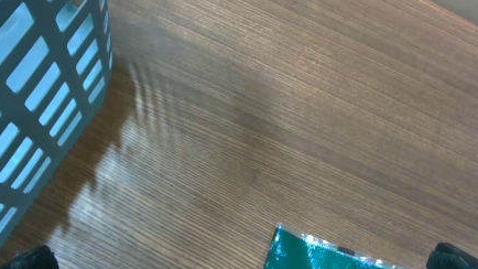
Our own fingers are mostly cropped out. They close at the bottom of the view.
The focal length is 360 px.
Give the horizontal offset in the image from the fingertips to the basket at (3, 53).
Left: 9.9cm
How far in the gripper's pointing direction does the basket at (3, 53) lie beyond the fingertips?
7.5cm
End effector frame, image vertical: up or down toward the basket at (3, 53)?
Up
